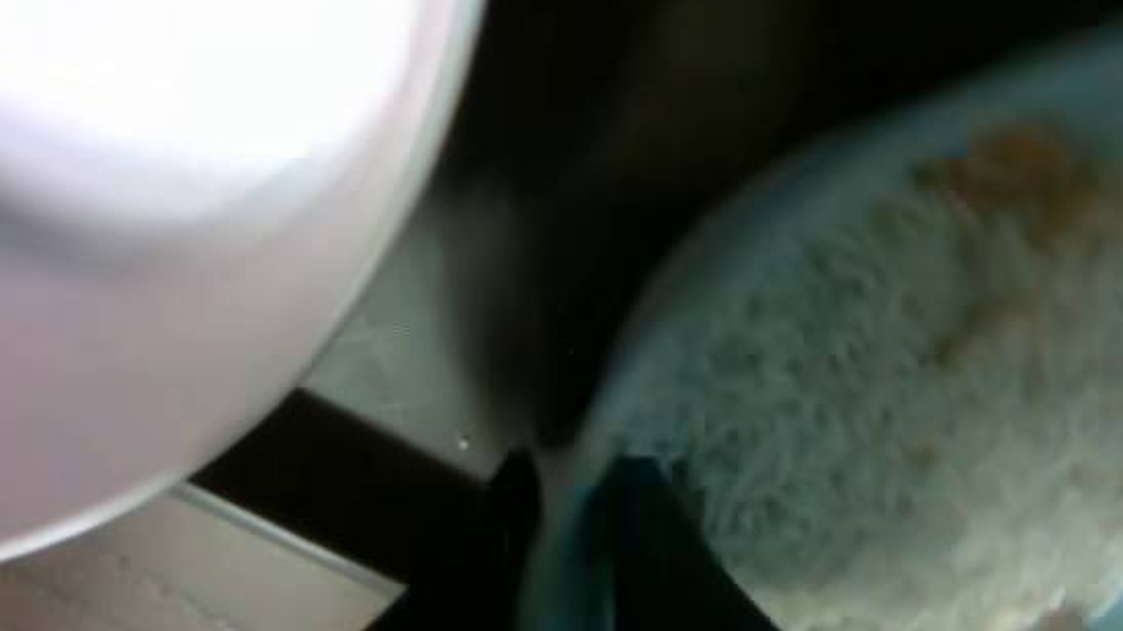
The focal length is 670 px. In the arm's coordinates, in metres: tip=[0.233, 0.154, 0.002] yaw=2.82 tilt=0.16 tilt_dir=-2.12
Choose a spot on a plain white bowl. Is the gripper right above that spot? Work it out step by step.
Plain white bowl: pixel (142, 162)
Going straight down, the gripper lands at: (564, 467)
Offset right in the picture ~ -0.056 m
Offset up in the picture ~ 0.049 m
Picture right, in the arm's axes = (cos(yaw), sin(yaw)) = (cos(2.82), sin(2.82)) = (-0.949, 0.316)
Picture up, in the arm's axes = (-sin(yaw), cos(yaw)) = (-0.316, -0.949)
Move = offset right * picture right + offset up * picture up = -0.056 * (-0.949, 0.316) + 0.049 * (-0.316, -0.949) = (0.038, -0.064) m
Target = tip + move = (0.233, 0.154) + (0.038, -0.064) = (0.271, 0.090) m
Distance to move = sqrt(0.038**2 + (-0.064)**2) = 0.074 m
Lined up (within 0.02 m)? 0.074 >= 0.02, so no
